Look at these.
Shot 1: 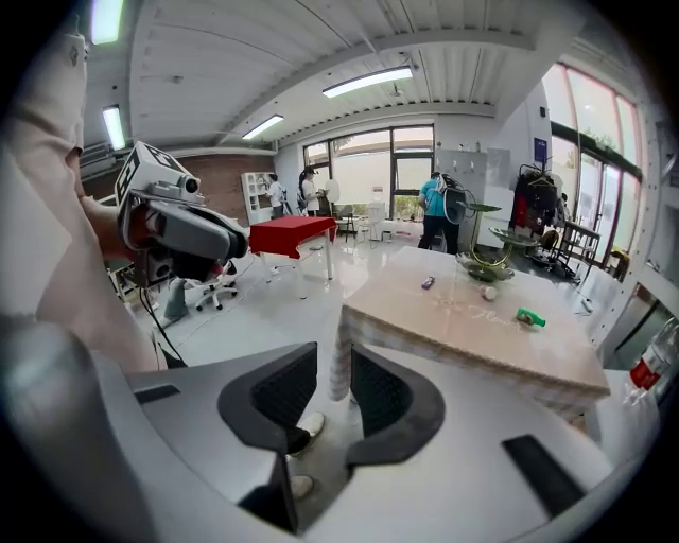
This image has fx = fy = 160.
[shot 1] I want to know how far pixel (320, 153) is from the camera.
Roughly 4.01 m.
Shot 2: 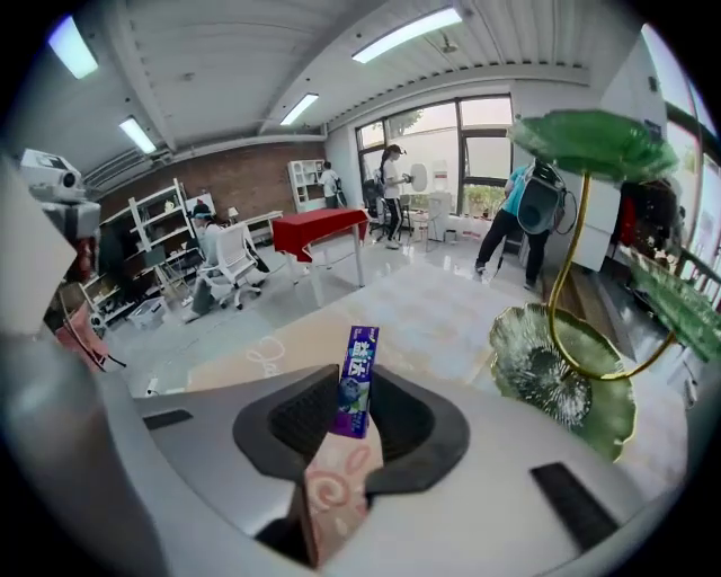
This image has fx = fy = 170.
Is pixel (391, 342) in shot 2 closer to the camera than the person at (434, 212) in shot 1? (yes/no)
Yes.
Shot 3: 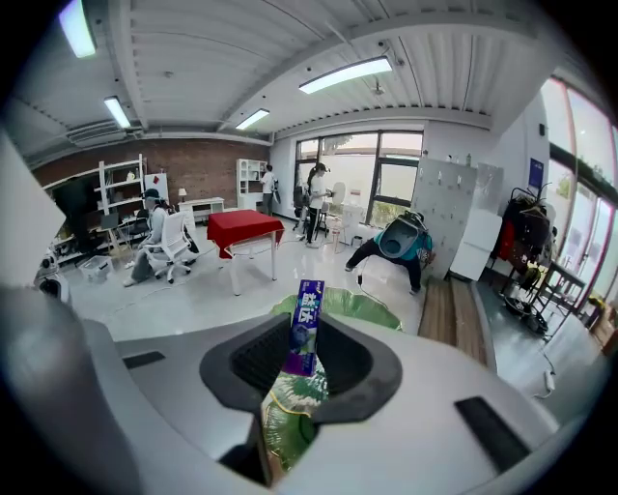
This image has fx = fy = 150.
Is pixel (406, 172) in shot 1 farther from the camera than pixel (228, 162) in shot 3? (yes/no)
No.
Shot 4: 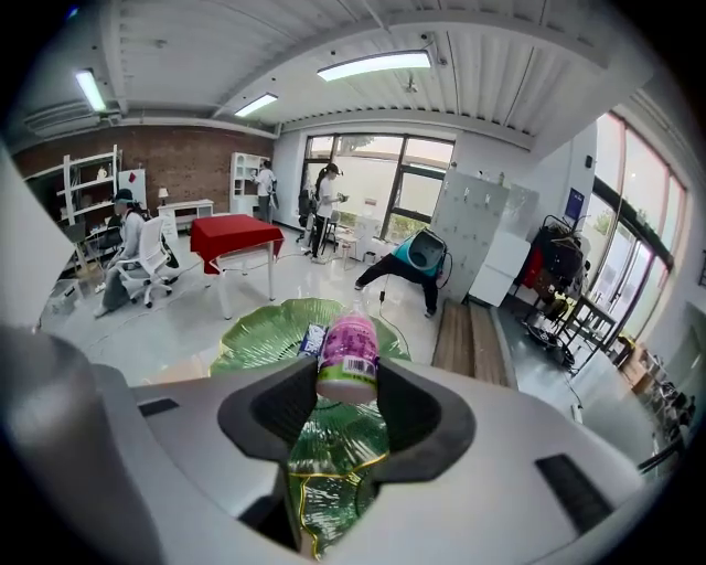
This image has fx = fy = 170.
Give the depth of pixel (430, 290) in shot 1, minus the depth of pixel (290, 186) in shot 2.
-3.63 m.
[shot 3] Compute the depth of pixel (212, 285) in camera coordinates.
Roughly 1.60 m.
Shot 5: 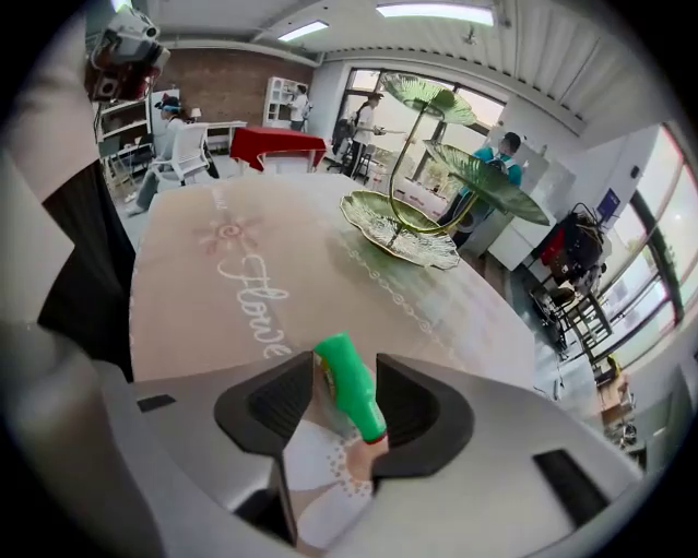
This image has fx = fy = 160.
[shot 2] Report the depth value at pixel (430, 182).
Roughly 3.04 m.
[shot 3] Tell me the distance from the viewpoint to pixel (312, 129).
Roughly 3.29 m.
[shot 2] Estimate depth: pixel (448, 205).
Roughly 2.54 m.
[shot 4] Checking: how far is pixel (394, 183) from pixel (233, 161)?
Roughly 3.90 m.
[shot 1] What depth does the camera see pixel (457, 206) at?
Roughly 1.72 m.
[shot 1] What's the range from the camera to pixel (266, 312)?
Roughly 1.55 m.
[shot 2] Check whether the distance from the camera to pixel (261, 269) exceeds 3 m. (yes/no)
No.
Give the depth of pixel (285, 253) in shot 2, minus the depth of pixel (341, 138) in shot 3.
-1.37 m.
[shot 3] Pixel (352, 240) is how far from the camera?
Roughly 3.08 m.
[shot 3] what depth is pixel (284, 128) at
Roughly 3.80 m.
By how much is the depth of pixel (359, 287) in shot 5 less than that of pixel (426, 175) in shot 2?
2.69 m.
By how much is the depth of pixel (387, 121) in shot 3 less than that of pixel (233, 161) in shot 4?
0.96 m.
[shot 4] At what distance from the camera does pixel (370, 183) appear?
Roughly 3.24 m.
